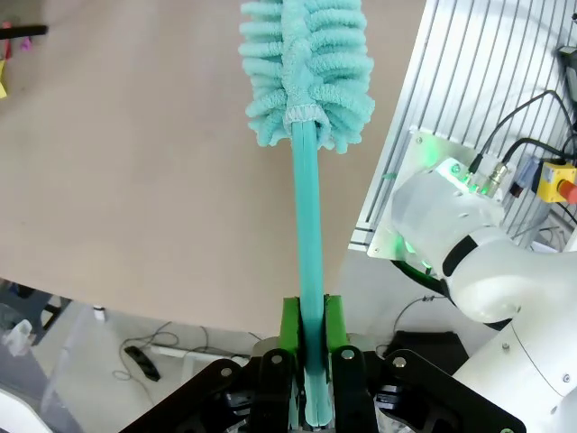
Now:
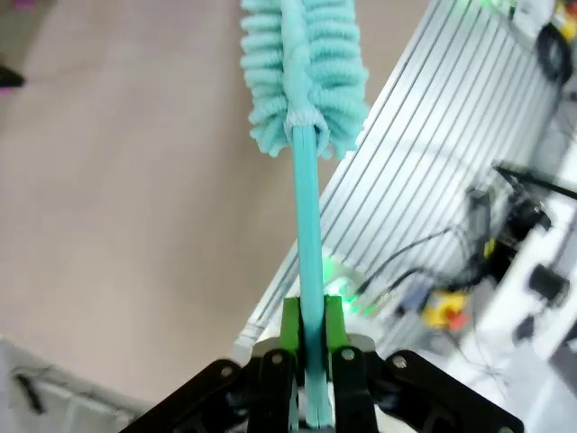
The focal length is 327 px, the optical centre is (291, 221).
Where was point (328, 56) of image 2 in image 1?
moved
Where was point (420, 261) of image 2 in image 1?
[526, 129]
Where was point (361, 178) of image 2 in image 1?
[447, 43]
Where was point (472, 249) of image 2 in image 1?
[573, 115]
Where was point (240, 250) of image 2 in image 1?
hidden
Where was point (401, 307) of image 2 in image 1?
[516, 184]
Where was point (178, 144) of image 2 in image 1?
[239, 26]
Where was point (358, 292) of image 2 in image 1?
[470, 171]
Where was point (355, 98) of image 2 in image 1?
moved
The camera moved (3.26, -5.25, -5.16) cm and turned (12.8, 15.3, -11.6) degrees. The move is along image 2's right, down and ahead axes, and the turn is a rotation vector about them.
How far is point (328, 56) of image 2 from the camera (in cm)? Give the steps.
Same point in image 1: it moved, so can't triangulate
Depth ≈ 14.3 cm
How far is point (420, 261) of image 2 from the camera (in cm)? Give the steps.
Same point in image 1: (526, 129)
Lens distortion: too large to triangulate
Depth ≈ 64.9 cm
